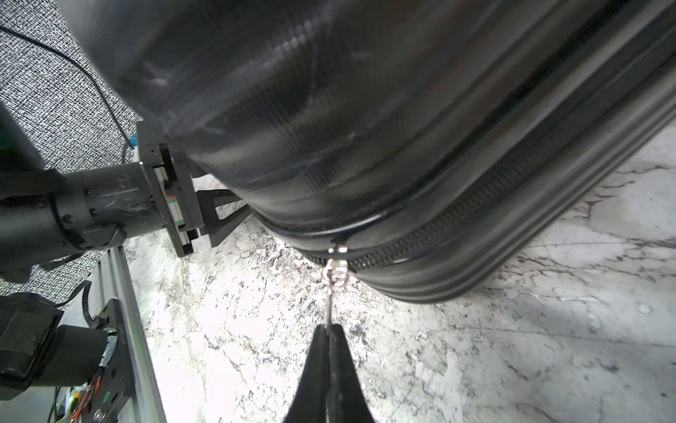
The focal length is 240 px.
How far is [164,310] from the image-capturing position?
347mm

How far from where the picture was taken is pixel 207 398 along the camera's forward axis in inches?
9.21

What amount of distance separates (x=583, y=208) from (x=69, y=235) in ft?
1.14

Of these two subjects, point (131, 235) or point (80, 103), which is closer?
point (131, 235)

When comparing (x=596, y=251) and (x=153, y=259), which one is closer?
(x=596, y=251)

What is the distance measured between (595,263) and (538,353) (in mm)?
63

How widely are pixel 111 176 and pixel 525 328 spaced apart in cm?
30.0

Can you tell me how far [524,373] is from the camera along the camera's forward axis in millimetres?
136

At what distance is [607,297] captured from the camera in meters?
0.13

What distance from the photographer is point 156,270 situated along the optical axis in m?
0.42

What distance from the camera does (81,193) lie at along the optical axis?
0.17 metres

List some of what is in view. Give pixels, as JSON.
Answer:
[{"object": "zipper track", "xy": [439, 219]}]

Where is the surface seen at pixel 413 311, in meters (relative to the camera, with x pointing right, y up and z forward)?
(0.064, -0.076, 0.180)

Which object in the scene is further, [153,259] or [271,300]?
[153,259]

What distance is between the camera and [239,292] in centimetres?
28.6

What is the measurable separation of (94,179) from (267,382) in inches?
8.13

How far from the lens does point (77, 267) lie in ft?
1.76

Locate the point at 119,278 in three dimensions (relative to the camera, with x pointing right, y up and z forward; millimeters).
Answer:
(-423, -138, 477)
